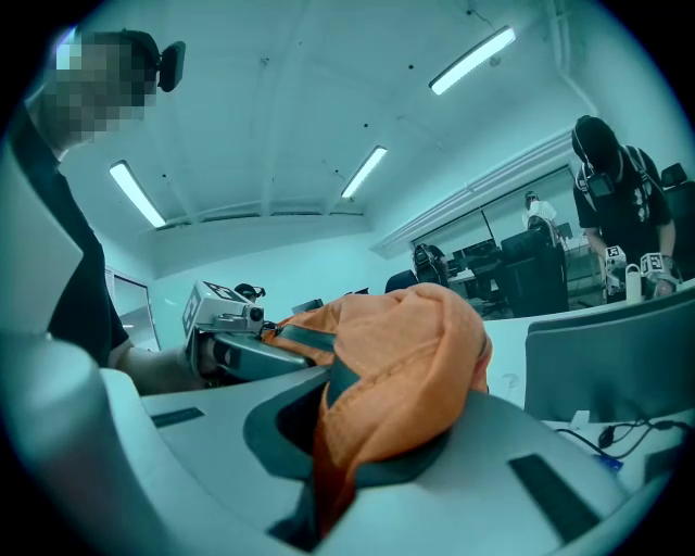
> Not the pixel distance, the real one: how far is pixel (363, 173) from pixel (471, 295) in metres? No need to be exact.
around 3.2 m
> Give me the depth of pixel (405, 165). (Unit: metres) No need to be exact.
around 2.9 m
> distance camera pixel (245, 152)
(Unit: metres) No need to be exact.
around 1.8 m
